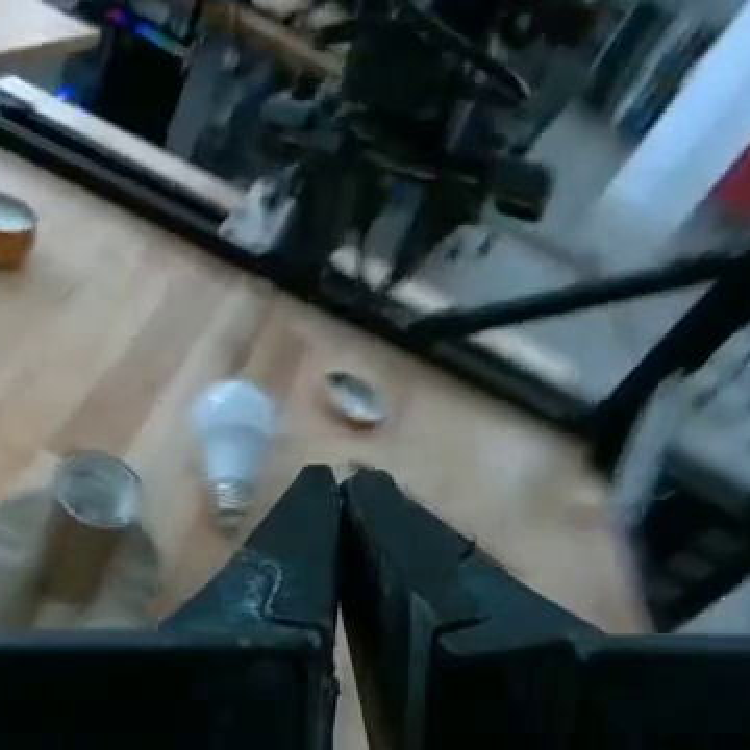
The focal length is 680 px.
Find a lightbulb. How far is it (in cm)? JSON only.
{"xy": [236, 415], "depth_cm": 43.0}
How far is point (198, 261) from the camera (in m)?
0.65
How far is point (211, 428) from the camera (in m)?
0.43
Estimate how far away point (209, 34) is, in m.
1.98
